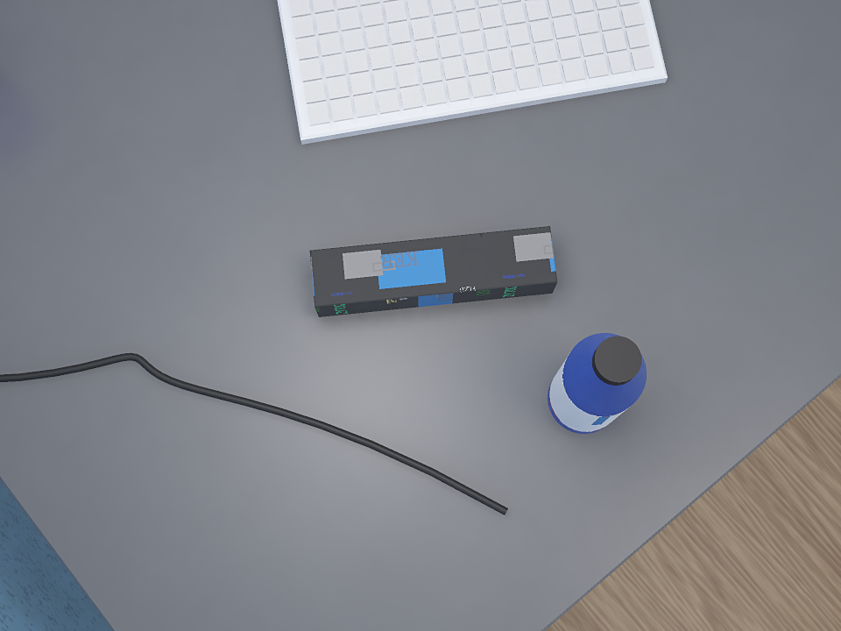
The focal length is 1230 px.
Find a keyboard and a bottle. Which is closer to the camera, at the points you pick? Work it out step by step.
Keyboard: pixel (457, 58), depth ≈ 100.0 cm
Bottle: pixel (597, 383), depth ≈ 80.5 cm
Comparison: 80.5 < 100.0
Closer to the camera: bottle
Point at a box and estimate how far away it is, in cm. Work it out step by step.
Pixel: (433, 272)
Edges: (313, 283), (553, 259)
Span in pixels = sqrt((553 - 313)^2 + (283 - 259)^2) = 241 px
Actual span ≈ 18.4 cm
Distance from the camera = focal length * actual span / span in pixels = 1230 * 18.4 / 241 = 93.9 cm
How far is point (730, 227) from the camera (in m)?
0.984
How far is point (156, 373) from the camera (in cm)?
95.5
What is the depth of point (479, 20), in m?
1.006
